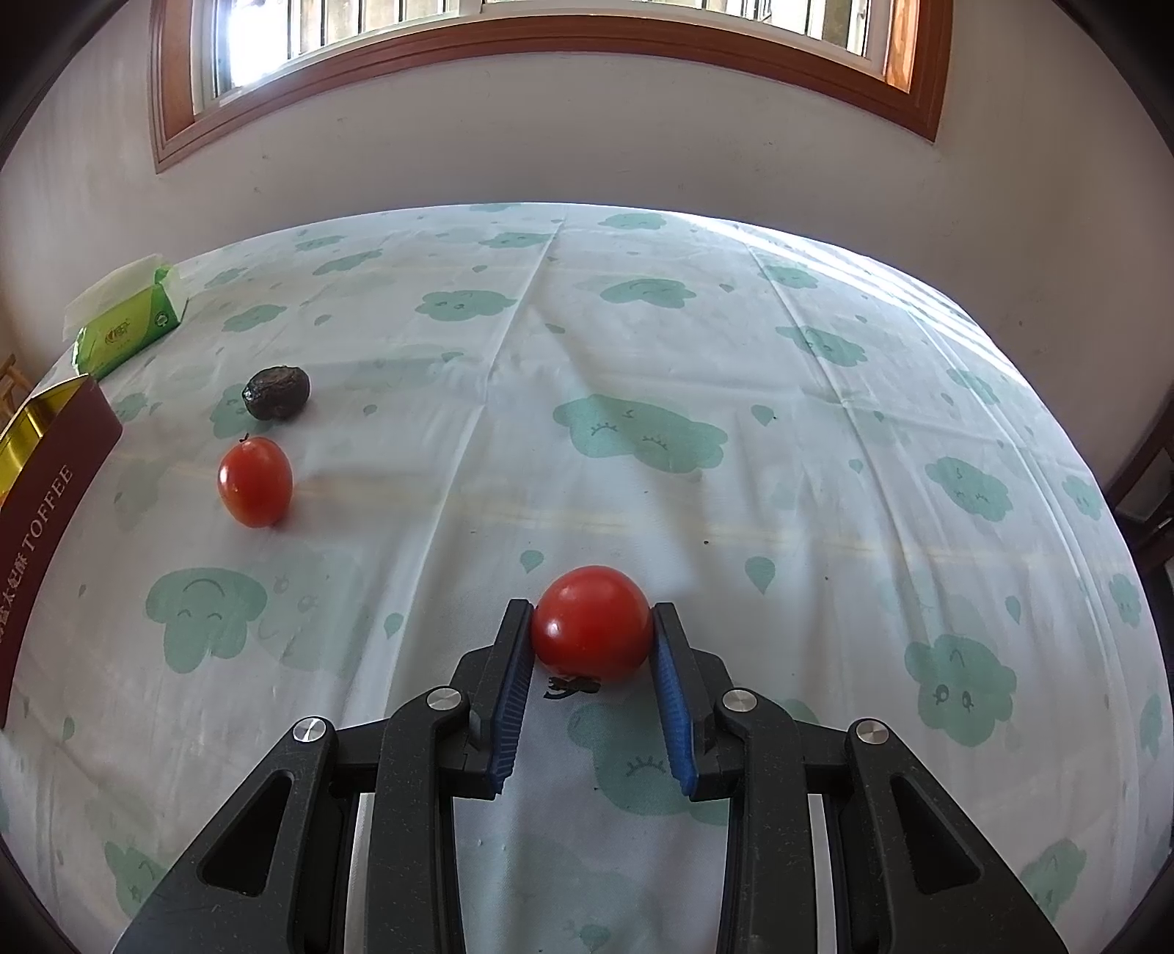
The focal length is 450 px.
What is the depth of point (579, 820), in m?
0.093
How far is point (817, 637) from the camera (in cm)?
12.8
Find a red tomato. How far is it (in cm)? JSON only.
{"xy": [593, 621], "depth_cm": 10.2}
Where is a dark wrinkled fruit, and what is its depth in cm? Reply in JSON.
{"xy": [279, 392], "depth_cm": 17.2}
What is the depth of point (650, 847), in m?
0.088
